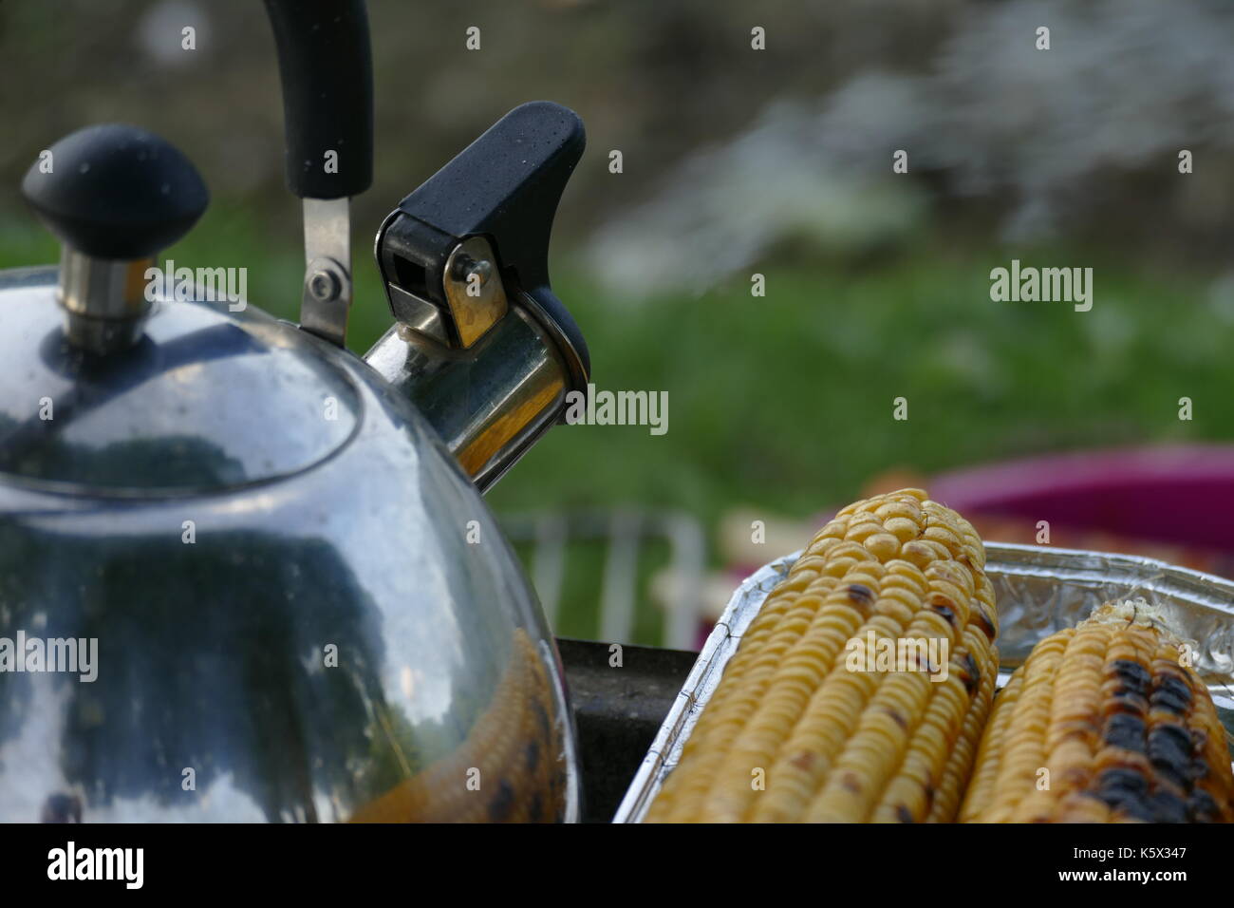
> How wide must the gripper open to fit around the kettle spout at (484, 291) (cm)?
The kettle spout at (484, 291) is approximately 4.4 centimetres in width.
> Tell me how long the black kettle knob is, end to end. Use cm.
The maximum extent of the black kettle knob is roughly 3.7 centimetres.
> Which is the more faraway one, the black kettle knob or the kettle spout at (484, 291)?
Between the black kettle knob and the kettle spout at (484, 291), the one lying at greater depth is the kettle spout.
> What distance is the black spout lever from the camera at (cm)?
The photo places the black spout lever at a depth of 50.4 centimetres.
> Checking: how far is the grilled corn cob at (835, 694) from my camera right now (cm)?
The distance from the camera to the grilled corn cob at (835, 694) is 48.8 centimetres.
